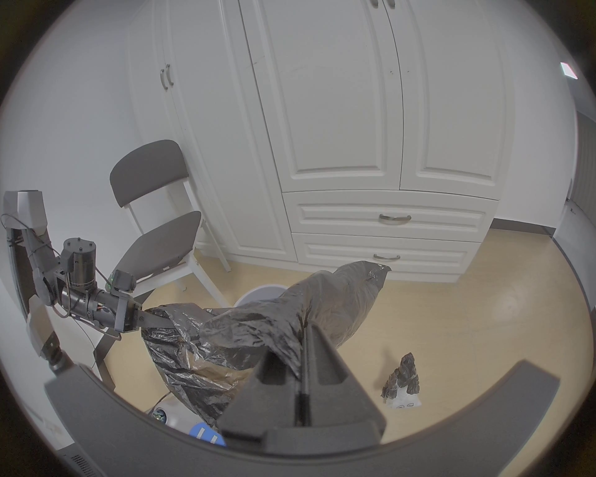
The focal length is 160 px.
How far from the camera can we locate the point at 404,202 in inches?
17.82

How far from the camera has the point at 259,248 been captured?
32.32 inches

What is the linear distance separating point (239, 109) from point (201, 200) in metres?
0.483

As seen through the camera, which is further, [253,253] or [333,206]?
[253,253]

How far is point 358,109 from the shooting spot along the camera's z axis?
340 mm

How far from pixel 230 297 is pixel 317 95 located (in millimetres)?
915

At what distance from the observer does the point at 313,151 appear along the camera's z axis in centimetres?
45.3

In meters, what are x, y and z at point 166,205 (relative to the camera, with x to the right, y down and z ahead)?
(-0.818, -0.206, 0.819)

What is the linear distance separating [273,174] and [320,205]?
0.659ft

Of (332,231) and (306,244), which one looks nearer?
(332,231)

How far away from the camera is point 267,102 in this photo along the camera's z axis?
1.279 ft

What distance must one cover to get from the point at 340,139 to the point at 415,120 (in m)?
0.218

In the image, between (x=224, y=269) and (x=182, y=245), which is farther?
(x=224, y=269)

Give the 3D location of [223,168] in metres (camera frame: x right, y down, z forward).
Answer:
(-0.296, -0.284, 0.579)

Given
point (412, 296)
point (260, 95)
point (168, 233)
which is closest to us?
point (260, 95)

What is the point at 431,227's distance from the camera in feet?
1.526

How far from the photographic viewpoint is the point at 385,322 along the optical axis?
0.542 metres

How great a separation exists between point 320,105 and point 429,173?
37.2 centimetres

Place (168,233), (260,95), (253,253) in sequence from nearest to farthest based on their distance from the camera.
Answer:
(260,95) < (168,233) < (253,253)

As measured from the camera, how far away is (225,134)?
19.17 inches

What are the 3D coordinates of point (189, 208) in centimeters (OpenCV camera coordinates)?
(-61.6, -17.0, 79.9)

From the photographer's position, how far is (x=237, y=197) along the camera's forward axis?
25.69 inches

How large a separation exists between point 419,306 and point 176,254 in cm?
91.5
